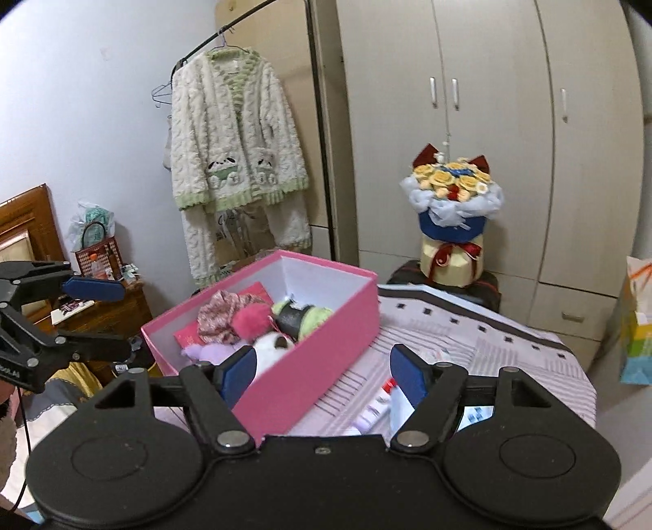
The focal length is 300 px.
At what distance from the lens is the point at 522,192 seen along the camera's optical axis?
77.4cm

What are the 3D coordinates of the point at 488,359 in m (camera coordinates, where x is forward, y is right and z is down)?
(0.409, 0.257, 0.118)

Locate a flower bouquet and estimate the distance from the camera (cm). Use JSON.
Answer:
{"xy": [450, 220], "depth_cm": 69.3}

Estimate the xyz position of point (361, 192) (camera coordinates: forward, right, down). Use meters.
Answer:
(1.097, 0.146, -0.340)

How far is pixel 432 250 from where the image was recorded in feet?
2.73

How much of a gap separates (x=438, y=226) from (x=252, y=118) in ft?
2.69

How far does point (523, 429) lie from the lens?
0.05 metres

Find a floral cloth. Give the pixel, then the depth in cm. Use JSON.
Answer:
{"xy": [222, 312], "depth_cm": 42.4}

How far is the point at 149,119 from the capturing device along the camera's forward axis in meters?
1.24

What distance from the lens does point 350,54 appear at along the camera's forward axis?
2.798ft

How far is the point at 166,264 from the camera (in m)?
1.58

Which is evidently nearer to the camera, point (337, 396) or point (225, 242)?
point (337, 396)

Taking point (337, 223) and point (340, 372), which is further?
point (337, 223)

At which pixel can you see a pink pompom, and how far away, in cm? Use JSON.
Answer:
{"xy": [250, 320], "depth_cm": 39.2}

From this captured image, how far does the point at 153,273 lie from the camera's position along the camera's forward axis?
1.52 m

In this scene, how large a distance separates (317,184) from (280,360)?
45.14 inches

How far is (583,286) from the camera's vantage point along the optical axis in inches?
29.71

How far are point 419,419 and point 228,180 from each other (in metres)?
1.12

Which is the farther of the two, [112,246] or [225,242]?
[225,242]

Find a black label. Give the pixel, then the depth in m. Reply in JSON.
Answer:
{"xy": [291, 319], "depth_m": 0.427}

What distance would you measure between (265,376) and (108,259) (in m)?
1.25

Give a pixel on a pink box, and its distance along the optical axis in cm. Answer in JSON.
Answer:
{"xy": [326, 338], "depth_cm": 35.9}

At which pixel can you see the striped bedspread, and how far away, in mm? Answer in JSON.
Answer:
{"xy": [489, 347], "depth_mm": 436}
